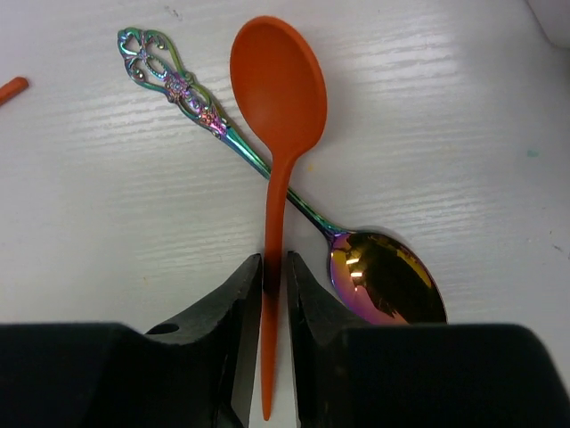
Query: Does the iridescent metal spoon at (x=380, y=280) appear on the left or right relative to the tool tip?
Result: right
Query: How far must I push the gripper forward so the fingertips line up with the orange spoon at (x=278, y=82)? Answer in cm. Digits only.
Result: 3.1
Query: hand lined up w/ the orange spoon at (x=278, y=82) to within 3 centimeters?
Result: no
